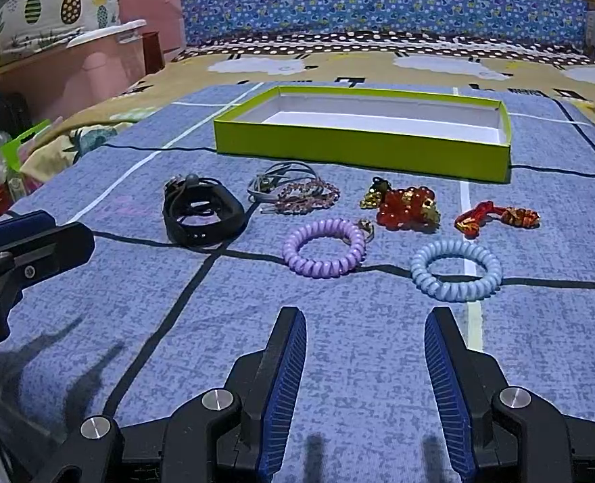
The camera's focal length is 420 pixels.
1. the camera and the surface at (439, 433) more than 0.3 m apart? (Y/N)
N.
2. What's the as-the-crow-flies distance from the surface at (208, 367) to the surface at (191, 434)?
0.118 m.
3. Compute the norm of the vector from the surface at (469, 82) to the surface at (391, 375).
0.906 m.
4. From where this photo was taken, how far away is the surface at (213, 71)?
1.121 m.
5. I want the depth gap: how far behind the surface at (191, 434) is the surface at (208, 367)?
0.114 m.
6. Estimate the camera's range to the surface at (539, 242).
0.240 m.
7. Check if the surface at (391, 375) is closer to camera than the surface at (469, 82). (Y/N)
Y.
